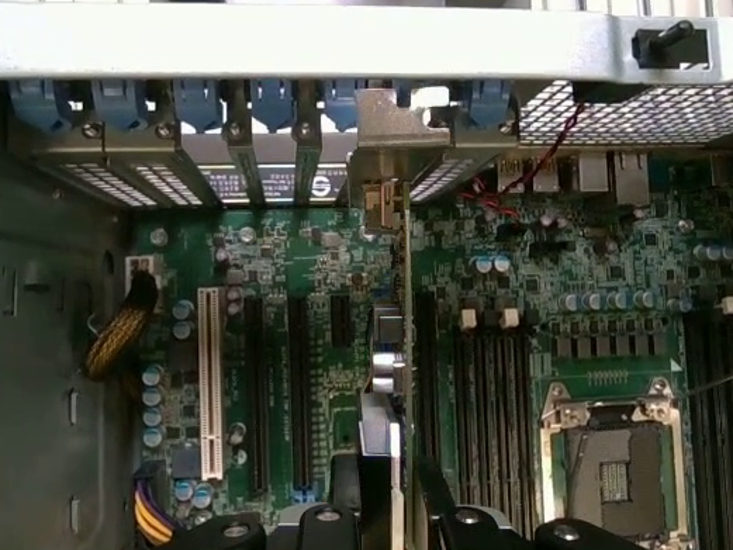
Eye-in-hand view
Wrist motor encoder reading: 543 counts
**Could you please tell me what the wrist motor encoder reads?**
The wrist motor encoder reads 543 counts.

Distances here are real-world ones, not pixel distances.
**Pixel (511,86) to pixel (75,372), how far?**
~18.1 centimeters

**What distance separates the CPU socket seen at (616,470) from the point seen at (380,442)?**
~20.9 centimeters

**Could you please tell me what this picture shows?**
It shows the inside of an open computer case, with a green circuit board and an expansion card held upright by a black gripper above it.

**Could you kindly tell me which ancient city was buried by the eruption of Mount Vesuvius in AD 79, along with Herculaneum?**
Pompeii

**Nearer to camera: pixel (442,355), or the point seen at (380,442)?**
the point seen at (380,442)

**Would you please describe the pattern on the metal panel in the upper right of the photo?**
It has a mesh pattern of many small, closely packed holes.

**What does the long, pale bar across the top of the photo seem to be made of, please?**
Painted or bare metal

